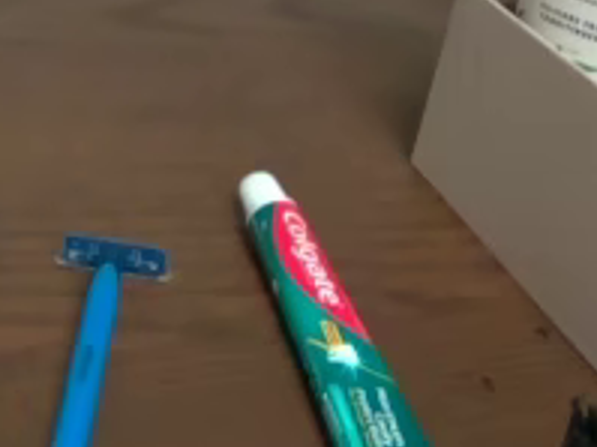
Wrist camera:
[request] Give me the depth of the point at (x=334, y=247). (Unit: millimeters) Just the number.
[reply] 404
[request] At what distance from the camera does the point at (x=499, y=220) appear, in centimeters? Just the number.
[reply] 41
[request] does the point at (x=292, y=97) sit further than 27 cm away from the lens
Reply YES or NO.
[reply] YES
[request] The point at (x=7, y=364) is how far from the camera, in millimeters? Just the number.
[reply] 322
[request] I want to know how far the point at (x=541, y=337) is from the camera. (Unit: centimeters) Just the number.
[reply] 38
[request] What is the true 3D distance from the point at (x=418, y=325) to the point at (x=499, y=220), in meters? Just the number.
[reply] 0.06
